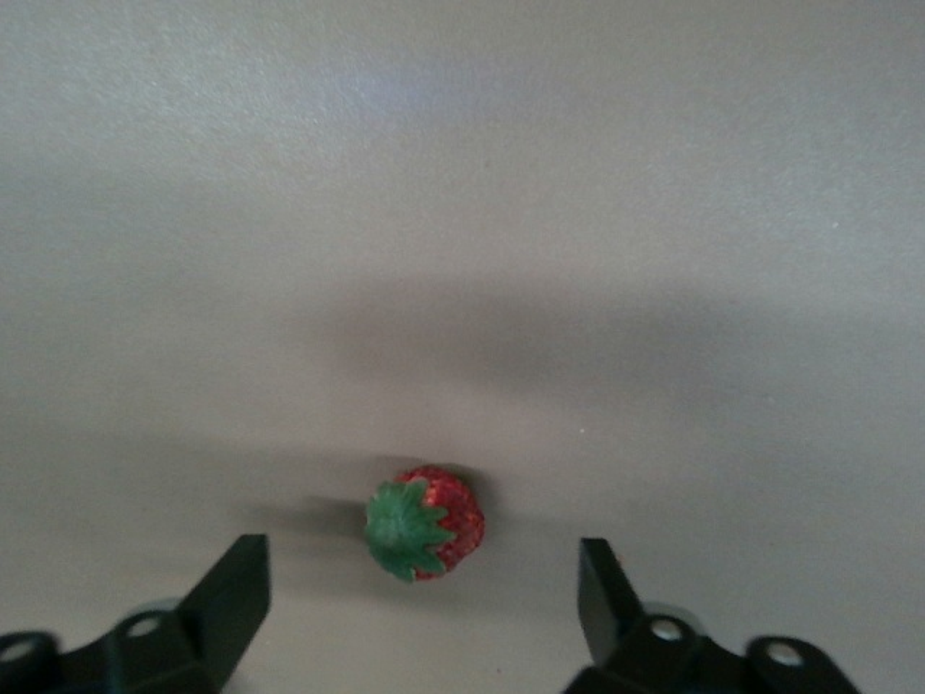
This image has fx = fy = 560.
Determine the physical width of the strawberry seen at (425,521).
0.034 metres
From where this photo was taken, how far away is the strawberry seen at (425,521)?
0.158 metres
